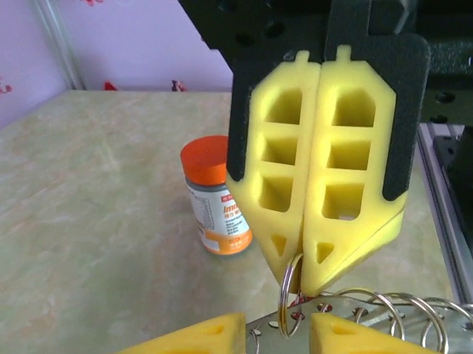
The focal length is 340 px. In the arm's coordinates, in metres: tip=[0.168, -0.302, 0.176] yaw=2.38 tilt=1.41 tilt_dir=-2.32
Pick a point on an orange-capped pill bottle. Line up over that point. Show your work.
Orange-capped pill bottle: pixel (224, 230)
Going straight down, the gripper lands at: (276, 308)
Error right in the picture ~ -0.058 m
Error up in the picture ~ 0.168 m
Picture right, in the arm's axes = (cos(yaw), sin(yaw)) = (cos(2.38), sin(2.38)) = (-0.724, 0.690)
Picture up, in the arm's axes = (-sin(yaw), cos(yaw)) = (-0.690, -0.724)
Move = error right * picture right + error up * picture up = -0.058 * (-0.724, 0.690) + 0.168 * (-0.690, -0.724) = (-0.074, -0.162) m
New position = tip + move = (0.168, -0.302) + (-0.074, -0.162) = (0.094, -0.464) m
Length of the move = sqrt((-0.074)**2 + (-0.162)**2) = 0.178 m
Lined up before moving (within 0.02 m)? 0.178 >= 0.02, so no
